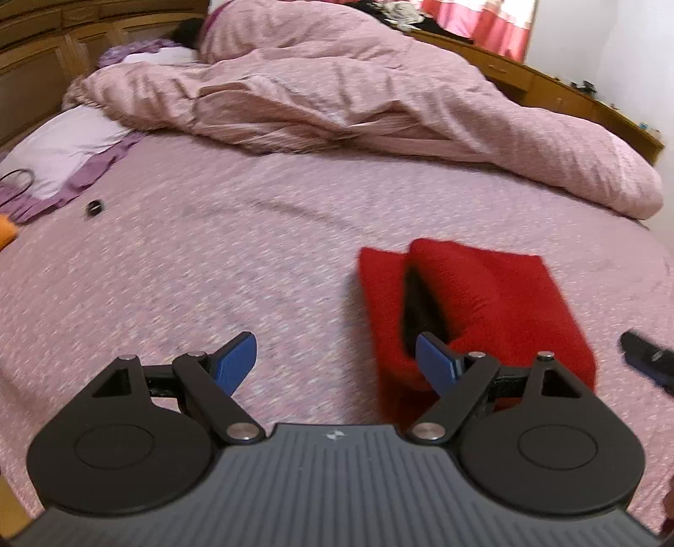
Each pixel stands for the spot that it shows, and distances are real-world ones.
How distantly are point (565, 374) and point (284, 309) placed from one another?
26.8 centimetres

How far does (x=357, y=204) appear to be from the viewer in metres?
0.48

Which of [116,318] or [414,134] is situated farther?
[414,134]

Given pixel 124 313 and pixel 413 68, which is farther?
pixel 413 68

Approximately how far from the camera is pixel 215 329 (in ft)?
0.93

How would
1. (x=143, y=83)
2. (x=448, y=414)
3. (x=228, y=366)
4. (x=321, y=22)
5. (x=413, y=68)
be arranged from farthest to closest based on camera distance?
1. (x=413, y=68)
2. (x=321, y=22)
3. (x=143, y=83)
4. (x=228, y=366)
5. (x=448, y=414)

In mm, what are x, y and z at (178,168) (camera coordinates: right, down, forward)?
(-290, -175, 507)

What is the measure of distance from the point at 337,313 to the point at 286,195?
0.23 m

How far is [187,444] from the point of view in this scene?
5.2 cm

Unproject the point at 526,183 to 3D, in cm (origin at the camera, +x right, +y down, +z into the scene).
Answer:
(45.5, -19.3, 63.5)

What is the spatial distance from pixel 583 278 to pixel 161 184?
2.411ft

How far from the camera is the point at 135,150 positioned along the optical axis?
1.826 ft

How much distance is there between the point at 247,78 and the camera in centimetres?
53.9

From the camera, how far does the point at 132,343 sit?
0.25 metres

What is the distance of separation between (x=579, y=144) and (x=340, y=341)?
79.7 centimetres

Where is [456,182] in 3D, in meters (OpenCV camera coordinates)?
(0.238, -0.163, 0.578)

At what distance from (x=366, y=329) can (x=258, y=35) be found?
1.05 meters

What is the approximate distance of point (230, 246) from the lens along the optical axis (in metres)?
0.37

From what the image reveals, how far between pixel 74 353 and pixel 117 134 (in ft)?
1.95

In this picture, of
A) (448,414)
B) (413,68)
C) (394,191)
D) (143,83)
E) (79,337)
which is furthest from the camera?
(413,68)

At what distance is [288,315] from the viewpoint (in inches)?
12.11

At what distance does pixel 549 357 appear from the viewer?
0.08 metres

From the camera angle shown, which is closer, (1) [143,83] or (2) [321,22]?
(1) [143,83]
